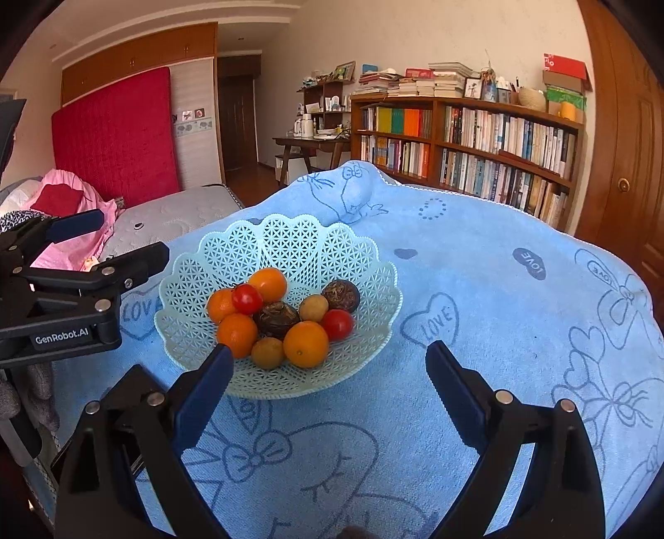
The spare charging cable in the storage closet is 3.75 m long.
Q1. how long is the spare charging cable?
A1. The spare charging cable is 3.75 m long.

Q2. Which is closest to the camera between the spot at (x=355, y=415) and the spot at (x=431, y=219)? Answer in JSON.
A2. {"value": "spot at (x=355, y=415)"}

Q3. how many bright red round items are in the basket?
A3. Two.

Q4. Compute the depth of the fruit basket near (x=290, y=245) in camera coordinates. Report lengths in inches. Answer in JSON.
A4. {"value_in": 11.8}

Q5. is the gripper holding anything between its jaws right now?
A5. No, the jaws are open and empty.

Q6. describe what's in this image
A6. A gripper is over a blue patterned cloth with a lacy light-blue basket of orange, red and brown round produce on it, in a room with a full bookshelf, a bed and a wooden door.

